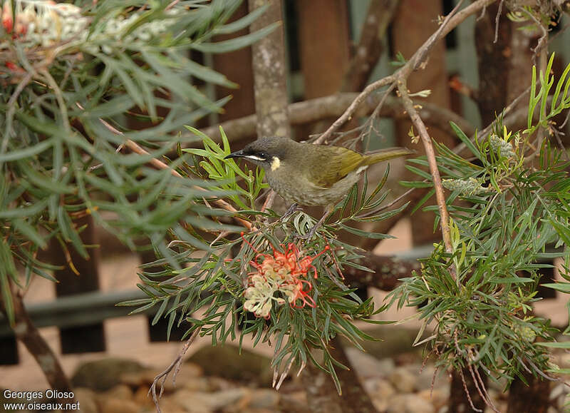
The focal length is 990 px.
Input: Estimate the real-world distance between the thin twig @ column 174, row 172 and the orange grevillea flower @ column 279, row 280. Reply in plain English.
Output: I'd say 13.5 cm.
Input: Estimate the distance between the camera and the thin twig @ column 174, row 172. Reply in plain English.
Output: Close to 84.8 cm.
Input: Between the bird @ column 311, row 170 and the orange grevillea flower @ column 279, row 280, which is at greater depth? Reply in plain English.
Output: The farther one is the bird.
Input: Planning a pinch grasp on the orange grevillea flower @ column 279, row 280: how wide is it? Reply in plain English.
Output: 8.4 cm wide.
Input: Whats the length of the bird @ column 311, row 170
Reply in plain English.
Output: Best guess, 20.6 cm.
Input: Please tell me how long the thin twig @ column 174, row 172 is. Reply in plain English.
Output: Around 18.7 cm long.
